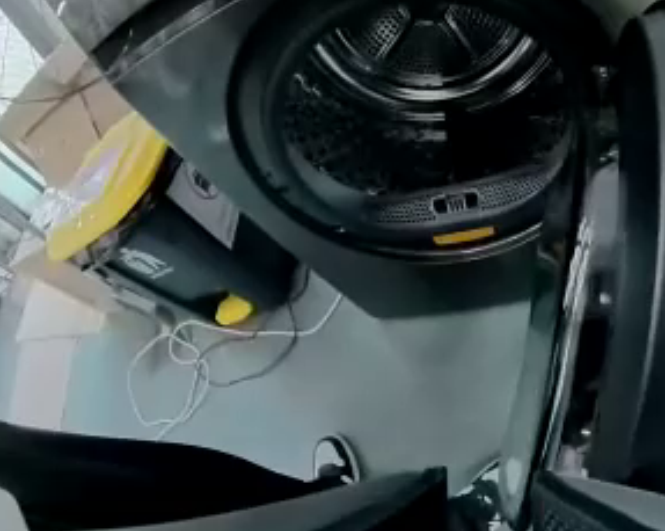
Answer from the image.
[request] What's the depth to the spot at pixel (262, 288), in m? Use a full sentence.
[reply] From the viewpoint of this photo, the spot at pixel (262, 288) is 0.991 meters away.
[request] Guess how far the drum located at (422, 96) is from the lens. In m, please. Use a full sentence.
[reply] The z-distance from the camera to the drum located at (422, 96) is 0.752 meters.
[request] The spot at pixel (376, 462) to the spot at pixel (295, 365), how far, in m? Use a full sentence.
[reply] Going straight from the spot at pixel (376, 462) to the spot at pixel (295, 365) covers 0.332 meters.
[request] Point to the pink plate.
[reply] I don't see the pink plate anywhere in the frame.
